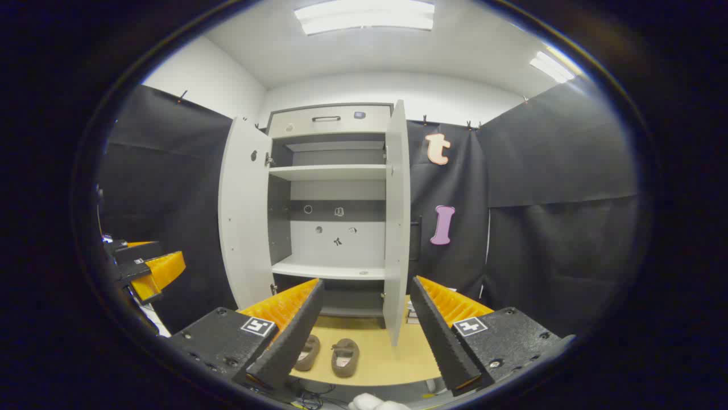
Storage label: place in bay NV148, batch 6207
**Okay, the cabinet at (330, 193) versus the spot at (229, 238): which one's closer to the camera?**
spot at (229, 238)

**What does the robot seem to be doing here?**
It may be about to put the brown shoes into the open cabinet.

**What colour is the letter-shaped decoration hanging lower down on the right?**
Light purple

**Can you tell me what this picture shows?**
Two robot gripper jaws with orange inner parts face an open white and grey cabinet with a pair of brown shoes on the floor in front of it, surrounded by black curtains.

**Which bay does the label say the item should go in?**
The label says it should go in bay NV148.

